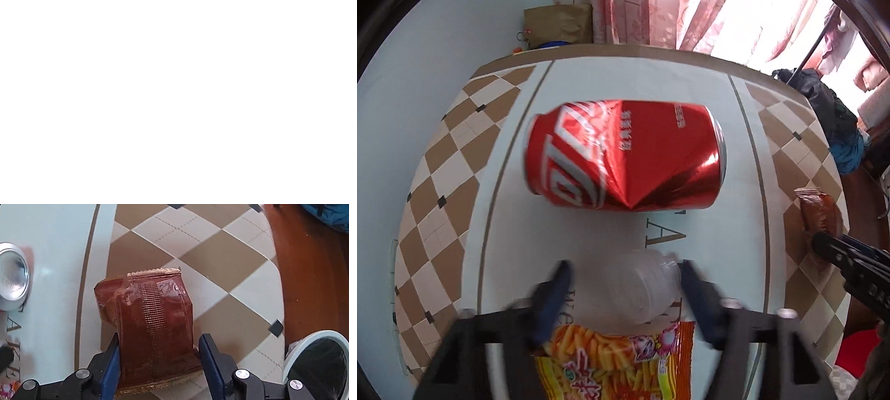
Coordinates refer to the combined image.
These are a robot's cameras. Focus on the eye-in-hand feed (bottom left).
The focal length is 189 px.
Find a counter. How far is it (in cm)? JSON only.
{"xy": [194, 229], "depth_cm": 15.9}
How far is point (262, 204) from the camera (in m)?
0.164
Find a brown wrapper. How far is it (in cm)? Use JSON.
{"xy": [153, 326], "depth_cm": 10.8}
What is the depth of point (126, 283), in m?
0.114
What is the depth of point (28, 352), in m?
0.145
